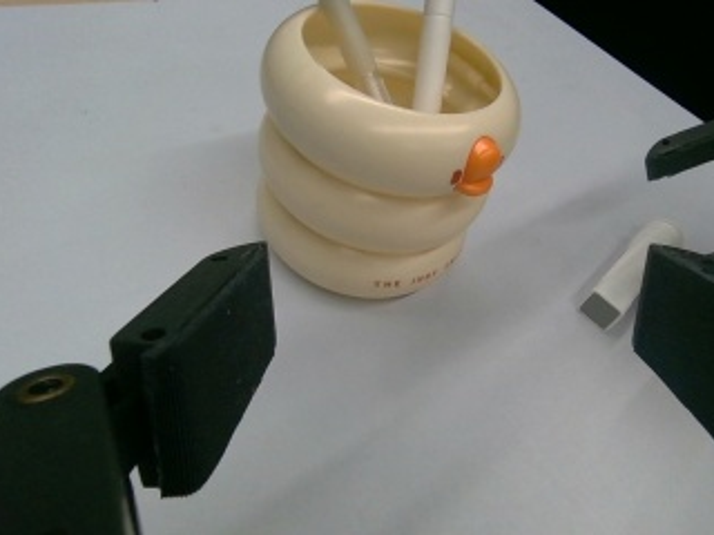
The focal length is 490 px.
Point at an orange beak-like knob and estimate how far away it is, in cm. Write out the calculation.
Position in the image: (471, 181)
Edge pixels: (465, 192), (495, 145)
Apparent span = √((495 - 465)² + (192 - 145)²) = 56 px
Actual span ≈ 1.9 cm
Distance = focal length × actual span / apparent span = 490 × 1.9 / 56 = 16.6 cm
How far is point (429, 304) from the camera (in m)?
0.24
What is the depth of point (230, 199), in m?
0.24
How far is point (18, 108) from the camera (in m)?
0.24
